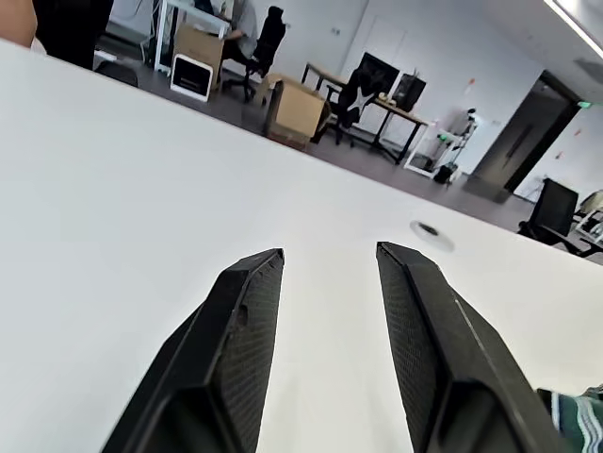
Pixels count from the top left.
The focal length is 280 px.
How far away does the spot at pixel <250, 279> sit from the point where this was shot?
7.0 centimetres.
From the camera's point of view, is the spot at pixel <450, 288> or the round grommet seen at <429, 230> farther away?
The round grommet seen at <429, 230>.
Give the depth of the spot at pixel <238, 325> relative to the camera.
6.1 centimetres.
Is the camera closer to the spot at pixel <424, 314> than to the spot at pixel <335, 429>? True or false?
True.
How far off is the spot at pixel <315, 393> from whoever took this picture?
16.0 centimetres.
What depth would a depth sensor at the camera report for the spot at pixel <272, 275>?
8.7 centimetres.
